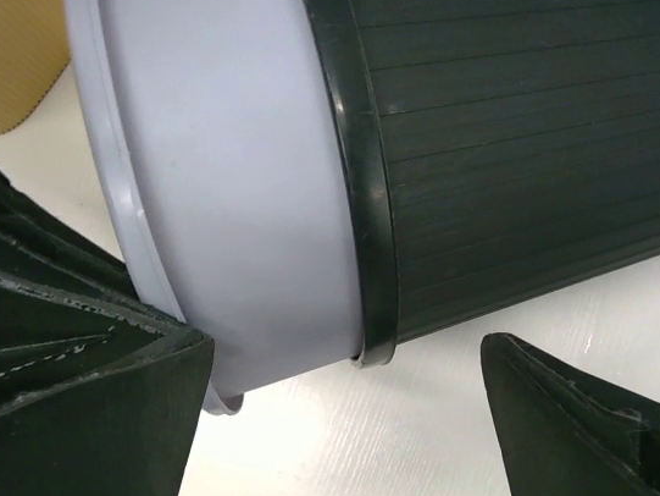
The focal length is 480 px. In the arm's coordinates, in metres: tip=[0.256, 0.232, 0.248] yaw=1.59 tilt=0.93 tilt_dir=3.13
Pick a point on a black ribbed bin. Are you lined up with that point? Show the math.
Black ribbed bin: at (539, 141)
Going straight down, the gripper lands at: (343, 333)
Error right in the picture ≈ 0.074 m
Error up in the picture ≈ 0.075 m
Picture right, in the arm's axes = (cos(yaw), sin(yaw)) = (cos(1.59), sin(1.59)) = (-0.019, 1.000)
Picture up, in the arm's axes = (-sin(yaw), cos(yaw)) = (-1.000, -0.019)
Move = error right * picture right + error up * picture up = 0.074 * (-0.019, 1.000) + 0.075 * (-1.000, -0.019) = (-0.076, 0.073) m
Goal = tip + move = (0.256, 0.232) + (-0.076, 0.073) = (0.180, 0.305) m
Length of the move = sqrt((-0.076)^2 + 0.073^2) = 0.105 m
Lined up (within 0.02 m)? 0.105 >= 0.02, so no
